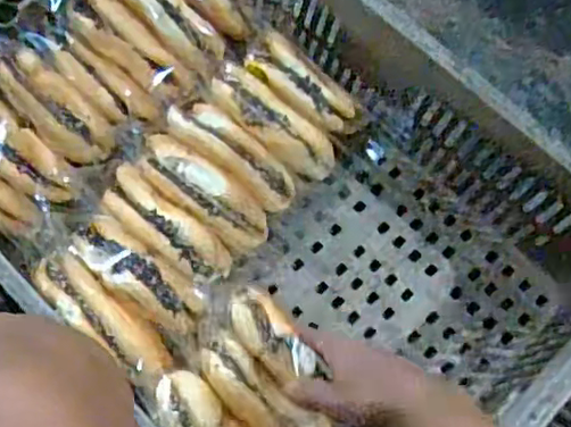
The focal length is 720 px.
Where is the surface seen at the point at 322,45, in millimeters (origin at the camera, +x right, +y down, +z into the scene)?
(36, -174, 778)

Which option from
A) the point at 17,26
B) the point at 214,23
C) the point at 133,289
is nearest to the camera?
the point at 133,289

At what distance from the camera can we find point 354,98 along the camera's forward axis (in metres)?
0.778

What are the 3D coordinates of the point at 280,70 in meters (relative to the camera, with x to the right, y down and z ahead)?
(-0.007, -0.143, 0.739)

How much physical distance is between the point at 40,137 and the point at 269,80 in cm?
23.4

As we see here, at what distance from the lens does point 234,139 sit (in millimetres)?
697

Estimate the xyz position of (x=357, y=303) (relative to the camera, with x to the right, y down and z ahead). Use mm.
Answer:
(69, 89, 722)

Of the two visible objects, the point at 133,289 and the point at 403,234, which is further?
the point at 403,234

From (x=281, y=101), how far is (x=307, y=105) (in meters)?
0.026

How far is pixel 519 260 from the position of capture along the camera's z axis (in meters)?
0.762

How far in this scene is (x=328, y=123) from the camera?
74.9 centimetres

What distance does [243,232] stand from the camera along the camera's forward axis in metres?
0.691

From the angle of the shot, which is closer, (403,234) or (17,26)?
(17,26)

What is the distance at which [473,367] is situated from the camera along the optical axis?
0.718 m

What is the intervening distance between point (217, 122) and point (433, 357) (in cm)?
30.8

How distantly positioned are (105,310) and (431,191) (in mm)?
366

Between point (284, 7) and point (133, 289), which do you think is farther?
point (284, 7)

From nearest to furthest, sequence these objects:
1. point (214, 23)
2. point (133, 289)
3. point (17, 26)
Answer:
point (133, 289) < point (17, 26) < point (214, 23)

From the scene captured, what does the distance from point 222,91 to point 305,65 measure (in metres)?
0.089

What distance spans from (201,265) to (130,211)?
8.4cm

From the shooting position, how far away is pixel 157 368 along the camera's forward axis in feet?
2.006

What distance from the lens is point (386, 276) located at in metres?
0.740

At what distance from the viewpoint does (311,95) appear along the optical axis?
2.398 ft
